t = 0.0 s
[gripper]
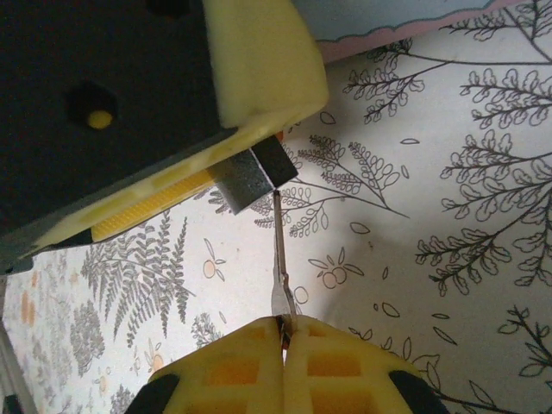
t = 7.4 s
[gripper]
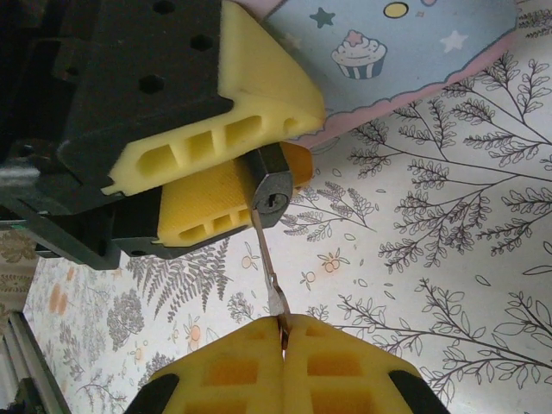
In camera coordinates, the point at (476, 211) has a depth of 133 millimetres.
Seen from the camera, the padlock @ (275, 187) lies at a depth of 97 millimetres.
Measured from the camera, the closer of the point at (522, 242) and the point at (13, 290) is the point at (522, 242).
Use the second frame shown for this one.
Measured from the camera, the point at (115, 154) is 74 millimetres away.
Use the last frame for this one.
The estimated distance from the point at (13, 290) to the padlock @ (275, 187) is 721 millimetres.
